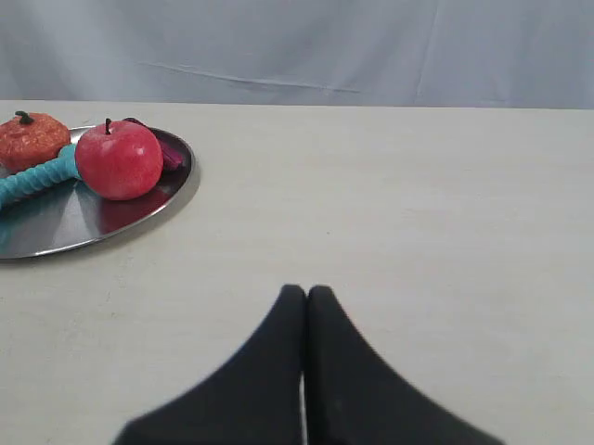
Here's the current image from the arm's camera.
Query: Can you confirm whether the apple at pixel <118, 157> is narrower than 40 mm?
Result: no
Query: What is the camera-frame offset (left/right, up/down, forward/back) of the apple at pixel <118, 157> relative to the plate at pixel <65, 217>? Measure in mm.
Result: right by 56 mm, then up by 58 mm, then back by 12 mm
